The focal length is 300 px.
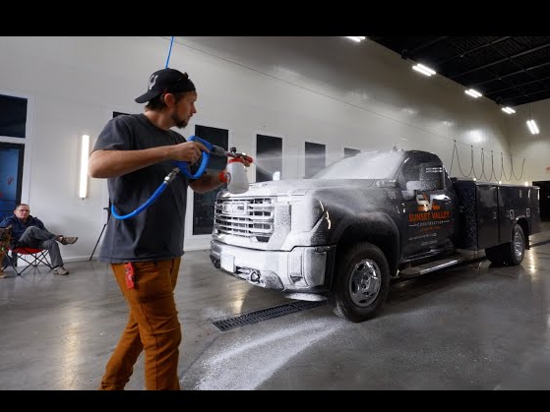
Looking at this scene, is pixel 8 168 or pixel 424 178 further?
pixel 8 168

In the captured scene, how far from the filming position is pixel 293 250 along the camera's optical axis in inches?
98.0

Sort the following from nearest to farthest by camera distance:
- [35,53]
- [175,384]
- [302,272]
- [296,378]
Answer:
[175,384] < [296,378] < [302,272] < [35,53]

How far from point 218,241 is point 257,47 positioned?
275 inches

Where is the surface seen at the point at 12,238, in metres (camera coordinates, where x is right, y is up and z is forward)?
(-4.26, -0.53, 4.67)

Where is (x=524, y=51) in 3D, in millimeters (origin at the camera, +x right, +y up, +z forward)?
(10428, 6440, 12926)

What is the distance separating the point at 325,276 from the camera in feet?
8.24

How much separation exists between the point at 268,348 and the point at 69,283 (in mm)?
3478

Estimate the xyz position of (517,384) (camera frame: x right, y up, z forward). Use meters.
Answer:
(1.48, -1.10, 1.84)

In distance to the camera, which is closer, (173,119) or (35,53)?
(173,119)

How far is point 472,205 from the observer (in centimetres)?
424

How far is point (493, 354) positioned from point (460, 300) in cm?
144

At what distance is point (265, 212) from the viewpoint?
2824mm

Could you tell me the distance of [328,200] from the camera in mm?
2628

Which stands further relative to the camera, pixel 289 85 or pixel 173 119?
pixel 289 85

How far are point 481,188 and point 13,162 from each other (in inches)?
311

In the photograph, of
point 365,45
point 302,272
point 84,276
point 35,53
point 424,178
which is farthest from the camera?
point 365,45

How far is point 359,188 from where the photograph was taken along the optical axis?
2922mm

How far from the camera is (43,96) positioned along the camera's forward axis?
5.51 meters

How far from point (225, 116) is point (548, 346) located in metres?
7.28

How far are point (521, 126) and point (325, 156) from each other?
1697cm

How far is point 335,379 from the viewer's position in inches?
74.1

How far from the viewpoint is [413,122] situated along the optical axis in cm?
1243
